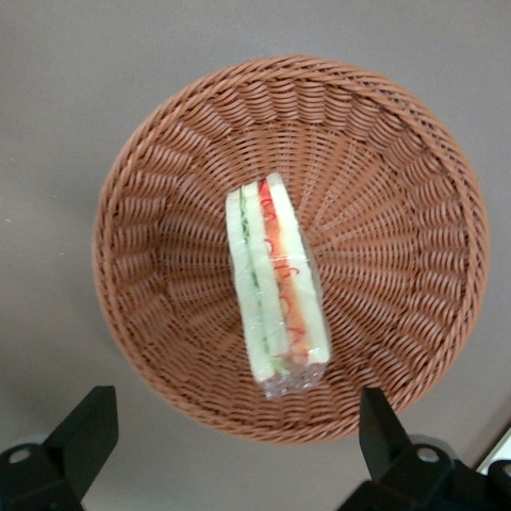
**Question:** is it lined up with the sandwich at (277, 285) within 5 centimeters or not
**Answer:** yes

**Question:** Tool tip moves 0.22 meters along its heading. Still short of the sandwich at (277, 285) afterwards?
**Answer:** no

